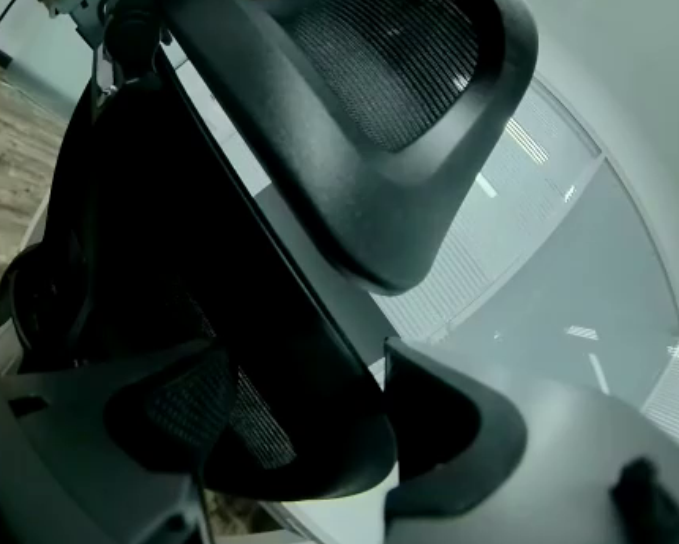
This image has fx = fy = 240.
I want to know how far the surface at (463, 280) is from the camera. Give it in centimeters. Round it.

91 centimeters.

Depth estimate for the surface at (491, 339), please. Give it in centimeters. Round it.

90 centimeters.

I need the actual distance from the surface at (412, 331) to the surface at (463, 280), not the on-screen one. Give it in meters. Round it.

0.27 meters.

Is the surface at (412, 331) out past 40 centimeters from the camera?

Yes.

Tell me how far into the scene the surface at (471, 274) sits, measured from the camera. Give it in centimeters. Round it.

91 centimeters.

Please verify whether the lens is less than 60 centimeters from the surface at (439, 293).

No.

